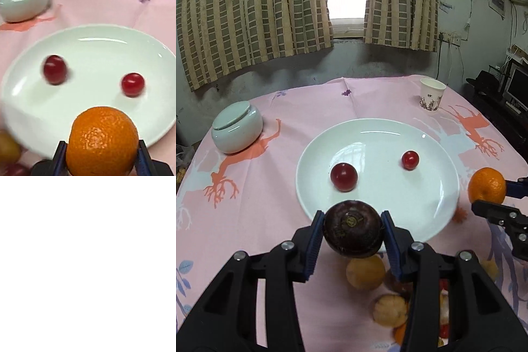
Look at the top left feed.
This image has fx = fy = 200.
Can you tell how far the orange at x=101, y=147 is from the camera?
99mm.
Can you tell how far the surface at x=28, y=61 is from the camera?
323mm.
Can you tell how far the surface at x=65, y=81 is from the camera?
304mm.
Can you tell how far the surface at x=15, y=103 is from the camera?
272mm.
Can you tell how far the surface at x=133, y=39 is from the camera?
329mm.
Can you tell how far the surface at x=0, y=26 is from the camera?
481mm.
